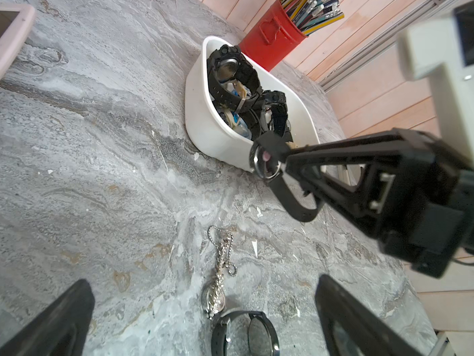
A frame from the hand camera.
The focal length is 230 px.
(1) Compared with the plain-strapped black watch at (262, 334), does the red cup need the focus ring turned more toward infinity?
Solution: Yes
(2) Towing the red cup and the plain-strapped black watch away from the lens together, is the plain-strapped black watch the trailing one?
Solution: Yes
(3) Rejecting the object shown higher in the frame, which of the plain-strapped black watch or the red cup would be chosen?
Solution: The plain-strapped black watch
